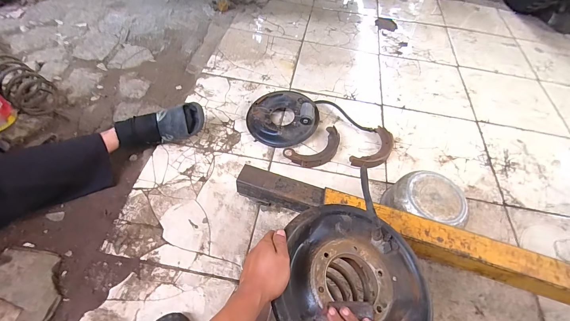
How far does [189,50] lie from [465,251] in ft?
4.31

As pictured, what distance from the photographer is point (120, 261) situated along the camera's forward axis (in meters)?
0.75

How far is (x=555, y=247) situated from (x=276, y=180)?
0.89 meters

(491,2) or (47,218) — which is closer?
(47,218)

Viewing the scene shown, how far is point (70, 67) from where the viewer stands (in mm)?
1189

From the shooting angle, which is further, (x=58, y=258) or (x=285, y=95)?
(x=285, y=95)

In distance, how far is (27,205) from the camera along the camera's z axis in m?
0.77

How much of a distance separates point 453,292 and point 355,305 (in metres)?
0.49

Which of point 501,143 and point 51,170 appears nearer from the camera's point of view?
point 51,170

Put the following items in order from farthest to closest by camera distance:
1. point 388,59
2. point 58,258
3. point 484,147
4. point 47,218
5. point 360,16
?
point 360,16, point 388,59, point 484,147, point 47,218, point 58,258

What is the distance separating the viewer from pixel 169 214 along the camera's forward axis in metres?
0.83

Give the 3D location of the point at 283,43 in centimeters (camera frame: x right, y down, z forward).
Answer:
(-0.9, -58.8, 139.1)

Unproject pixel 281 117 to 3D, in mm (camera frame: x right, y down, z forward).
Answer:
(-15, -168, 1095)

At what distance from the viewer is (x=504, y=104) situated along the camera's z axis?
125.2cm

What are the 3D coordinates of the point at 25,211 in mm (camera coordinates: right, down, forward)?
(-725, 144, 775)

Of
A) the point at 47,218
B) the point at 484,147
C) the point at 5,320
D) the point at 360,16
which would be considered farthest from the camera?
the point at 360,16

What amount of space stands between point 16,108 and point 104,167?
42.9cm

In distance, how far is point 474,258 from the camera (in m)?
0.65

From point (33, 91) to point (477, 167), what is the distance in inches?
66.11

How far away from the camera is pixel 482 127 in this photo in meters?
1.15

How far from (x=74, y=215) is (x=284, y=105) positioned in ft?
2.54

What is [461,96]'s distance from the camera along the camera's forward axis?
1.25 m

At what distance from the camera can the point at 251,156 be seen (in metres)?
0.98
